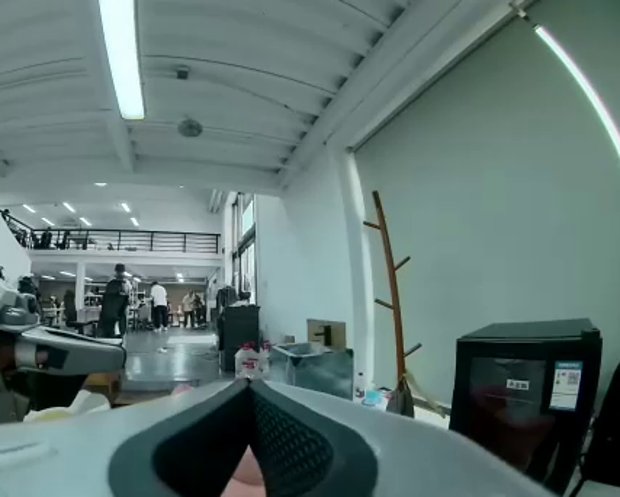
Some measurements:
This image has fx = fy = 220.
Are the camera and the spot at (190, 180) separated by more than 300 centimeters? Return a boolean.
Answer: false
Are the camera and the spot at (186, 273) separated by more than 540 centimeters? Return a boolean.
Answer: false
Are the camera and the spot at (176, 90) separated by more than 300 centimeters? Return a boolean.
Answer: false
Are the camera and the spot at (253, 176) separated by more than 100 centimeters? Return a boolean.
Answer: true
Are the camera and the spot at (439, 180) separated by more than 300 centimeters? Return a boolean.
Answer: false
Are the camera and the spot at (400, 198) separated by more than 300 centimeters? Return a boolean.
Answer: false
